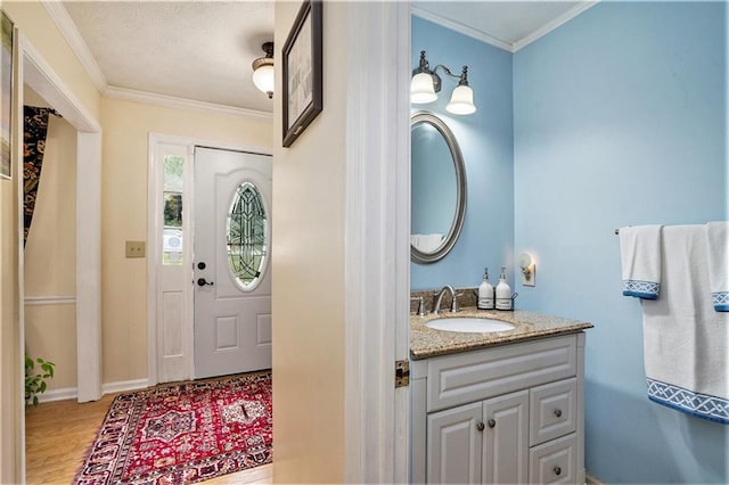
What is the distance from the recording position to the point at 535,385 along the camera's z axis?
1.38m

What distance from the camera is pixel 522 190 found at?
2104mm

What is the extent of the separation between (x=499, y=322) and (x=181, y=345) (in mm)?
2692

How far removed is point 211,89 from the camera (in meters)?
2.93

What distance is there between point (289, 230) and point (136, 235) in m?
2.23

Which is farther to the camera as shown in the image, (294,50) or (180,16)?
(180,16)

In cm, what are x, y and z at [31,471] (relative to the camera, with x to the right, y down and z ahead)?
(-171, 118, 186)

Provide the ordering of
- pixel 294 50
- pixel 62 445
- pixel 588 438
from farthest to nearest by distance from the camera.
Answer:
pixel 62 445 > pixel 588 438 > pixel 294 50

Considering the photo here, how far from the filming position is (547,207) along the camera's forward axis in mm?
1973

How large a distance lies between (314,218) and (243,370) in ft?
9.01

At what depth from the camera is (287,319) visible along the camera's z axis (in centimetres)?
145

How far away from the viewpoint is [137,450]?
2068 millimetres

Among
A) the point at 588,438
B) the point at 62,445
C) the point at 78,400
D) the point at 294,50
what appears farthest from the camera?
the point at 78,400

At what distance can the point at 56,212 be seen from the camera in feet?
9.29

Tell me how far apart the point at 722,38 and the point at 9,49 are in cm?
281

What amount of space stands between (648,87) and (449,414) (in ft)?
5.28

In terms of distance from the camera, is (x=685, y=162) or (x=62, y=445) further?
(x=62, y=445)

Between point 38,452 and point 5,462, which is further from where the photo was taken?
point 38,452

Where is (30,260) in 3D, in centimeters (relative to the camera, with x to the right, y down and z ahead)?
(-256, 14, 277)

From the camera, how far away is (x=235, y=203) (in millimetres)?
3350

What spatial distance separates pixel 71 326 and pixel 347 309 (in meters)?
2.99

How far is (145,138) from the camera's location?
9.88 ft

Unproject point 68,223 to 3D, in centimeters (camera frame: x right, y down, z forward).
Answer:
(-234, -15, 287)
